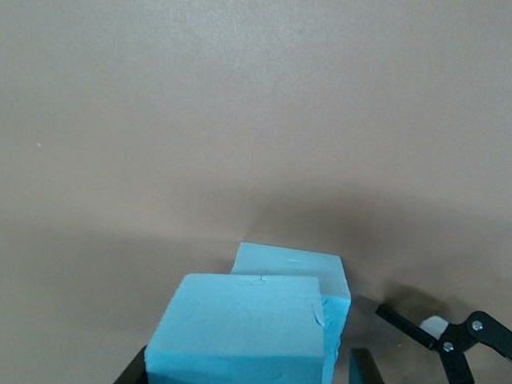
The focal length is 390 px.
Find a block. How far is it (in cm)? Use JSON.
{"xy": [234, 351], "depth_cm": 13.6}
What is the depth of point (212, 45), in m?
0.212
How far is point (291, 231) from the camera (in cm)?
24.0
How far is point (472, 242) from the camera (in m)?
0.237
